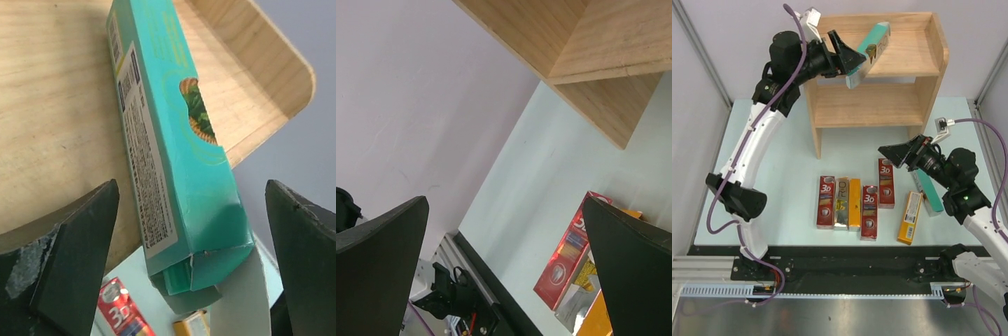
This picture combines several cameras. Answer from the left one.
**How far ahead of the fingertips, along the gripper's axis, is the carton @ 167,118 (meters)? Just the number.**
0.030

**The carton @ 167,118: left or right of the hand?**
left

